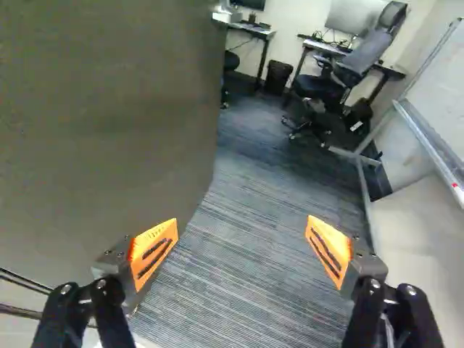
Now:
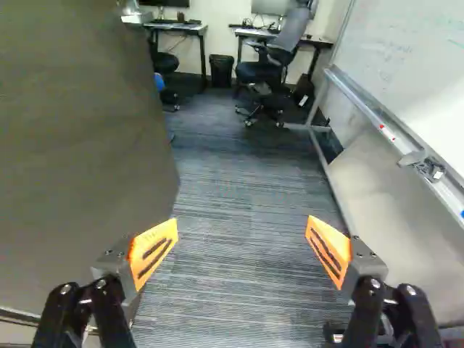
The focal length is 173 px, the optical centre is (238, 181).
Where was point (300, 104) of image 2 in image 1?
[351, 129]
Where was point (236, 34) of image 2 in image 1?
[304, 45]
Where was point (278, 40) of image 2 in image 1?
[347, 59]
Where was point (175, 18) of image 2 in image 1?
[247, 18]
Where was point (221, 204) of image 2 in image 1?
[247, 213]
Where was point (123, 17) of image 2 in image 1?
[214, 14]
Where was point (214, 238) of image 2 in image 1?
[232, 247]
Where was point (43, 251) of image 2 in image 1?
[87, 234]
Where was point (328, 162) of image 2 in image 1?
[371, 201]
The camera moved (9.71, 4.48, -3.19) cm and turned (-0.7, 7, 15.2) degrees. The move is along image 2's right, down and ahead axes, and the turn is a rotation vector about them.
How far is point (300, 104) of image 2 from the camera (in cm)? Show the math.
Match in image 1: (351, 129)
Lens distortion: small
Corrected for the turn = (351, 129) rotated by (0.7, -7, -15.2) degrees = (307, 106)
Shift in x = 307 - 300 = 7 px, too small to triangulate
Depth by eye ≈ 242.2 cm
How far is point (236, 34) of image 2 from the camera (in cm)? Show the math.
Match in image 1: (304, 45)
Lens distortion: small
Corrected for the turn = (304, 45) rotated by (0.7, -7, -15.2) degrees = (245, 35)
Shift in x = 245 - 236 = 9 px, too small to triangulate
Depth by eye ≈ 202.8 cm
